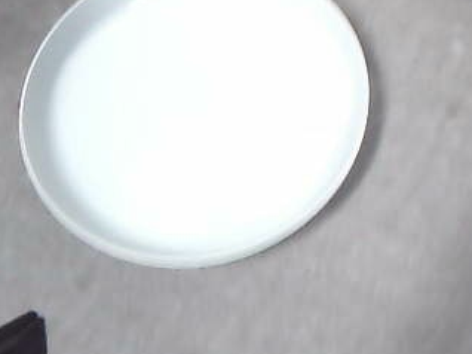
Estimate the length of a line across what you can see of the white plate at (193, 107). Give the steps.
Physical span: about 18.6 cm
Opposite edges: (18, 110), (368, 110)
Span in the image = 368 - 18 = 350 px
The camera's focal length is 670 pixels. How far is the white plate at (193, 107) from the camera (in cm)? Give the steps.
Distance = focal length * physical span / span in the image = 670 * 18.6 / 350 = 35.6 cm
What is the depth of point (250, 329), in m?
0.324
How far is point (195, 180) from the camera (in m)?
0.350
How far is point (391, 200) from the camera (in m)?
0.344
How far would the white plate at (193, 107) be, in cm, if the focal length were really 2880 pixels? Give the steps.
Distance = focal length * physical span / span in the image = 2880 * 18.6 / 350 = 153.1 cm
